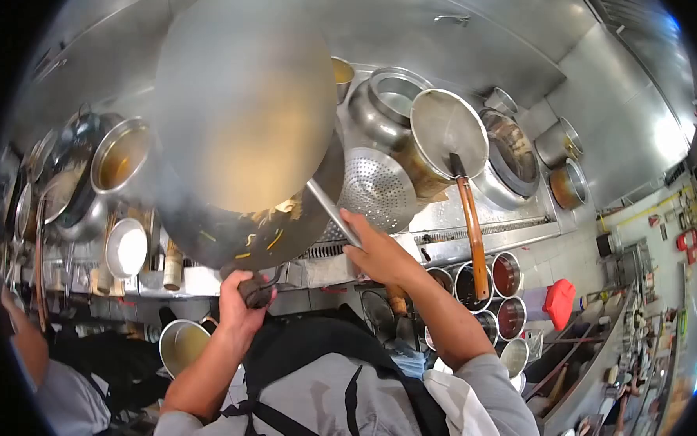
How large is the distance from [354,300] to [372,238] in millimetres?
1158

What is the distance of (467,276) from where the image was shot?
2.188ft

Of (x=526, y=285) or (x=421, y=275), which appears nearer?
(x=421, y=275)

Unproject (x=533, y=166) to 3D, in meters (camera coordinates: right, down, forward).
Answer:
(0.946, -0.277, 0.949)

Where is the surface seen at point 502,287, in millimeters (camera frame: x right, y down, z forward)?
(569, 255, 736)

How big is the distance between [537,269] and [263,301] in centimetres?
241.0

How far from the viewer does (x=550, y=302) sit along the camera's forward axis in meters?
1.235

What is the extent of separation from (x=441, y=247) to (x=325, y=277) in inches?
15.10

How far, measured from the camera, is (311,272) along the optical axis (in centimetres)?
61.6

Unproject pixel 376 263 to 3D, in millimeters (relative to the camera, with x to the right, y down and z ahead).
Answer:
(41, 67, 354)

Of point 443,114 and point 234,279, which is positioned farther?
point 443,114

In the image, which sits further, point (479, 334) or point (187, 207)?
point (187, 207)

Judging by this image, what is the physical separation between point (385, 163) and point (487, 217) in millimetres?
511

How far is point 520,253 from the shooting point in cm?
175.9

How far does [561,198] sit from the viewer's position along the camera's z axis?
0.911 metres

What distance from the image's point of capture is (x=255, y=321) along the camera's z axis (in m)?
0.363

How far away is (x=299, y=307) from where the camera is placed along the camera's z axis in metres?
1.298

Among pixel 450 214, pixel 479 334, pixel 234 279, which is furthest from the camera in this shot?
pixel 450 214

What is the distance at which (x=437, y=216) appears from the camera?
2.721 feet

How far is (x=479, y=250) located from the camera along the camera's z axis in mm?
546

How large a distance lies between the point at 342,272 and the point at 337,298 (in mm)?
857

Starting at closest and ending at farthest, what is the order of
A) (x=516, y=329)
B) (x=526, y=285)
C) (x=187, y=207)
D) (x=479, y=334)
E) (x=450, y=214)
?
(x=479, y=334), (x=187, y=207), (x=516, y=329), (x=450, y=214), (x=526, y=285)

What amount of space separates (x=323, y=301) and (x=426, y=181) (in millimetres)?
1002
